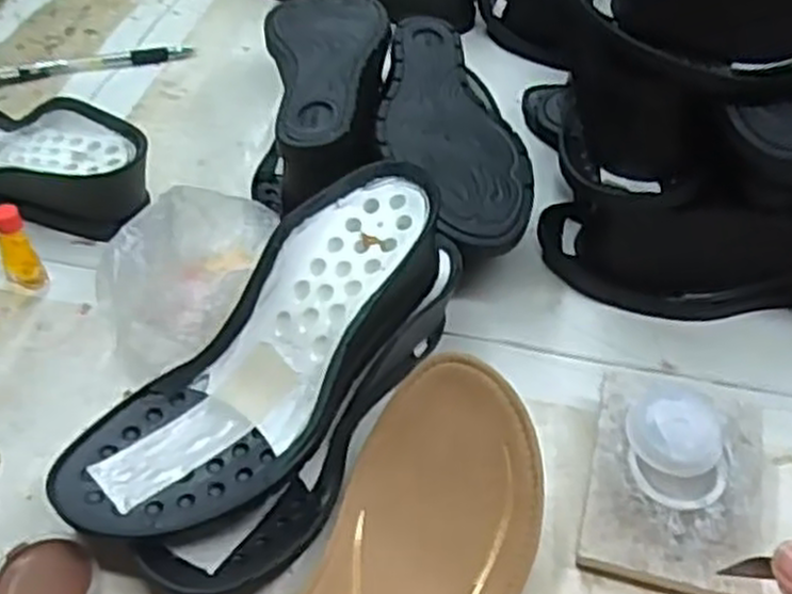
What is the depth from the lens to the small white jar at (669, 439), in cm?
40.9
